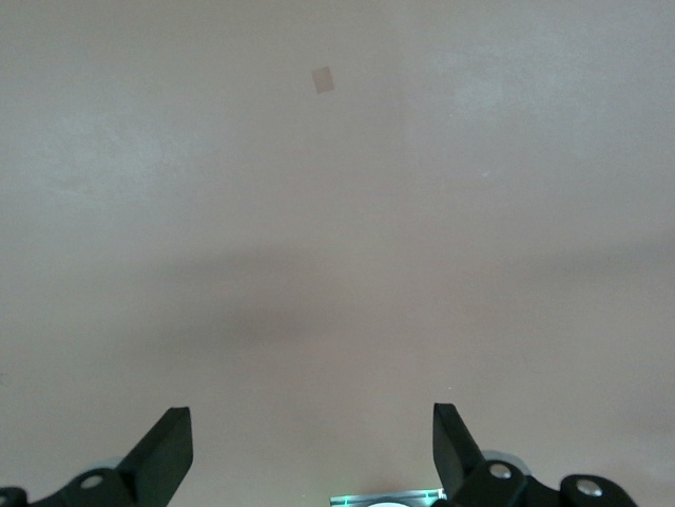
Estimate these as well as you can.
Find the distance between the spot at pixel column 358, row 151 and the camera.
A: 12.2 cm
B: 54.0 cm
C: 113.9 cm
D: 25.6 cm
B: 54.0 cm
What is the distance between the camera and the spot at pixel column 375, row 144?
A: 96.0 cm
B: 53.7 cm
B: 53.7 cm
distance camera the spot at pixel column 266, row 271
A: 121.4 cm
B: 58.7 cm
B: 58.7 cm
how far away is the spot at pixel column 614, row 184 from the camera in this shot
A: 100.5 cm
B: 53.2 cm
B: 53.2 cm
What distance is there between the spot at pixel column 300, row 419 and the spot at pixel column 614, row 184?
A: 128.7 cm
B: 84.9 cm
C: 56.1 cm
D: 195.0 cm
C: 56.1 cm
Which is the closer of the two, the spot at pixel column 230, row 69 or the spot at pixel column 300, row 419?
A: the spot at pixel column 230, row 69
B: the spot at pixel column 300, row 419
A: the spot at pixel column 230, row 69
